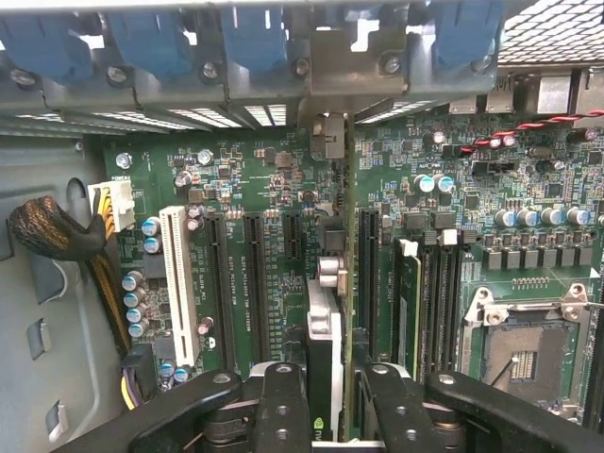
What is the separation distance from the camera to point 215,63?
0.081 meters

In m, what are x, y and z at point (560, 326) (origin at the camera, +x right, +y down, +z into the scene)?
(0.154, 0.057, 0.218)

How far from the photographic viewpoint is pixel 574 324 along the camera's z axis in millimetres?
219

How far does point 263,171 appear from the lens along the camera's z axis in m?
0.196

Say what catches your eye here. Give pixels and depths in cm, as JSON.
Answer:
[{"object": "processor socket", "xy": [518, 349], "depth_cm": 22.0}, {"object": "gpu", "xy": [326, 326], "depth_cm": 12.9}]

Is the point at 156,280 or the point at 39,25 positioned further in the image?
the point at 156,280

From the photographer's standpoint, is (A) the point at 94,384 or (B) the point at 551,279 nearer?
(A) the point at 94,384

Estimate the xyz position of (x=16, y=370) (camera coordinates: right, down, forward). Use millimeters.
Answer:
(-106, 52, 136)

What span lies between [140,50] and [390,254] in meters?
0.166

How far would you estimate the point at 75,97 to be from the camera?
0.083 metres

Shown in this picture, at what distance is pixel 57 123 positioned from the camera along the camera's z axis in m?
0.118

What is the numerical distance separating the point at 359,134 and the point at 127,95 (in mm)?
131

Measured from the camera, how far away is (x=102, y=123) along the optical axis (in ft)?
0.410

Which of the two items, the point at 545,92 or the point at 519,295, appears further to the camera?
the point at 519,295

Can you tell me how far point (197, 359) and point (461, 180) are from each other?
7.10 inches

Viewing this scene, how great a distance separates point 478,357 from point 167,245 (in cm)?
19.1

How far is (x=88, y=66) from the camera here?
7.7 centimetres

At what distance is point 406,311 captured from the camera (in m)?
0.196
